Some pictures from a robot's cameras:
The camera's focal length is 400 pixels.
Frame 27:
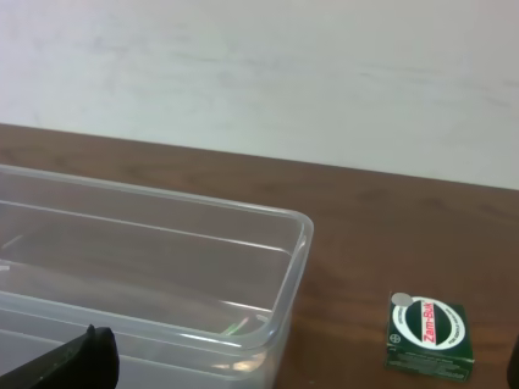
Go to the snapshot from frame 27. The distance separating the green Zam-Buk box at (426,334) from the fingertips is 22.6 cm.
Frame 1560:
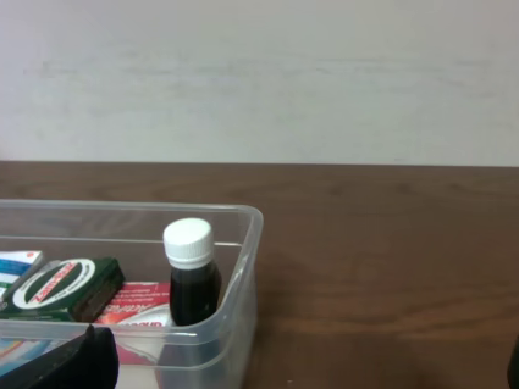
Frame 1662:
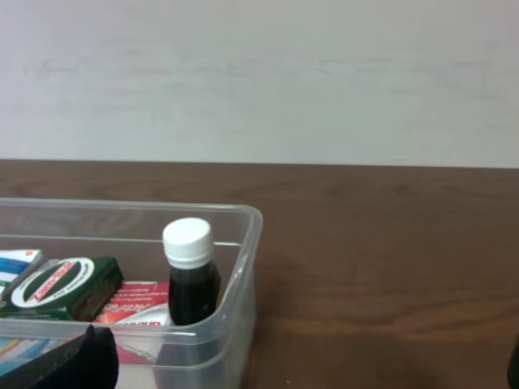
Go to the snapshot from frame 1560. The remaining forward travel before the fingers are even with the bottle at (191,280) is 13.3 cm.
